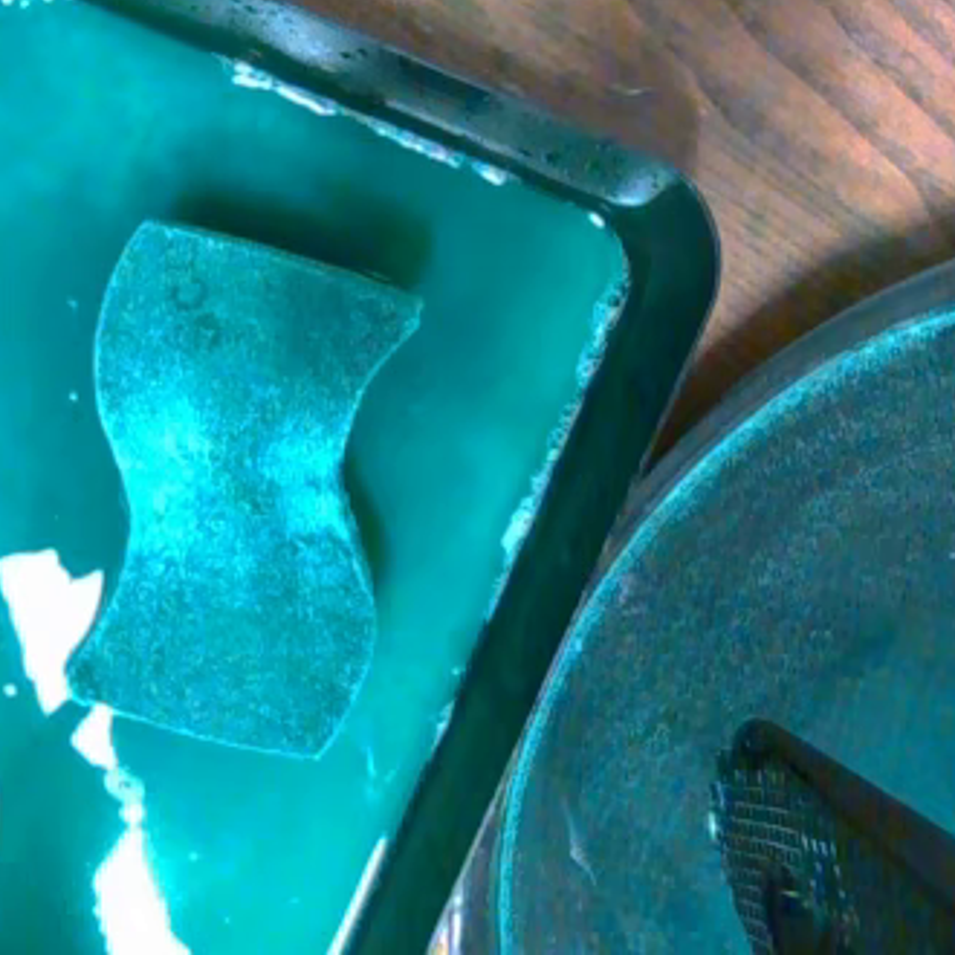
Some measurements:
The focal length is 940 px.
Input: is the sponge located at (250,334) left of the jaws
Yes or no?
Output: yes
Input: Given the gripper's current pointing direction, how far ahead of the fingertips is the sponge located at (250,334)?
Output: 12.9 cm
